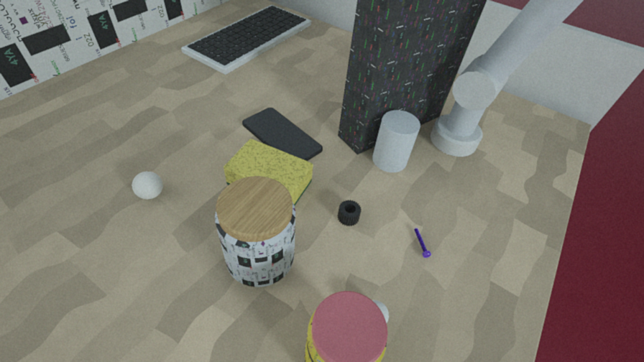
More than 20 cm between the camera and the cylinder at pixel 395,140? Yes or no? yes
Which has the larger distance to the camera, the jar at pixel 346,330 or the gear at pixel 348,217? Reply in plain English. Of the jar at pixel 346,330 and the gear at pixel 348,217, the more remote from the camera is the gear.
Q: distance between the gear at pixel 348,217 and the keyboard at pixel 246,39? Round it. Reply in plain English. As the crow flies, the gear at pixel 348,217 to the keyboard at pixel 246,39 is 53 cm.
